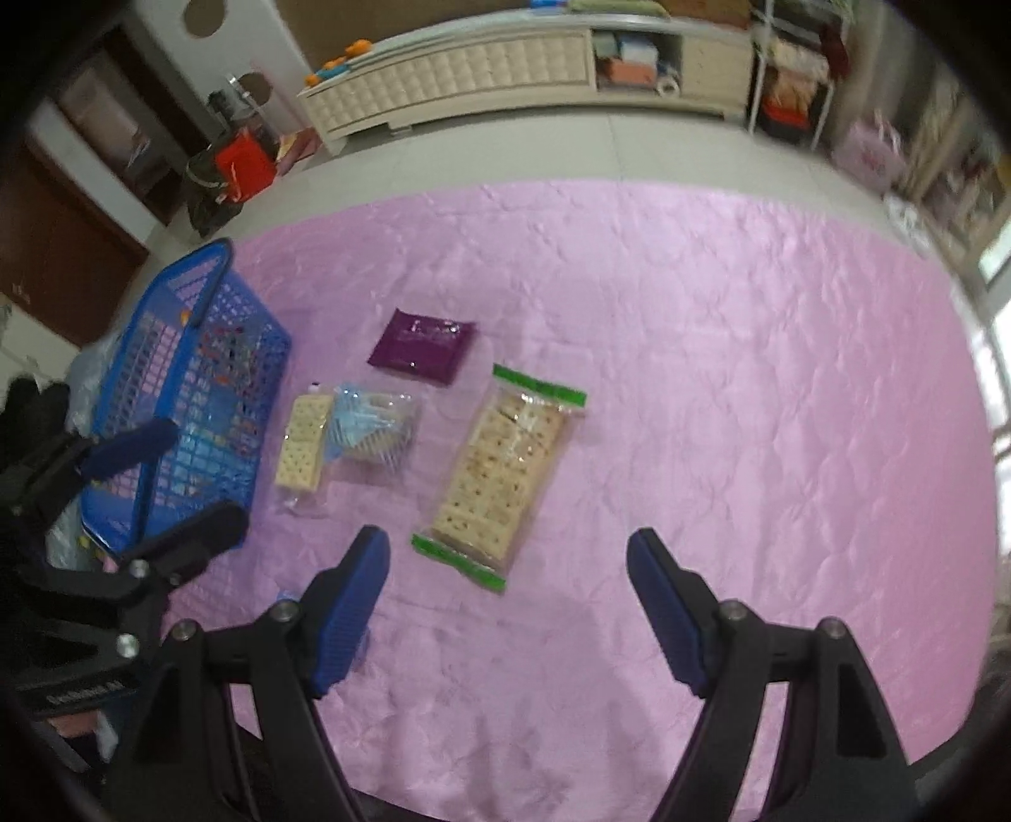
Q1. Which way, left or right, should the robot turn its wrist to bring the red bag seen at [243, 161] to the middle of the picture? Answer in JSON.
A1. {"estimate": "left"}

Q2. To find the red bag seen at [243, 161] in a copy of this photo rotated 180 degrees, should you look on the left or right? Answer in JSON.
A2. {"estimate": "right"}

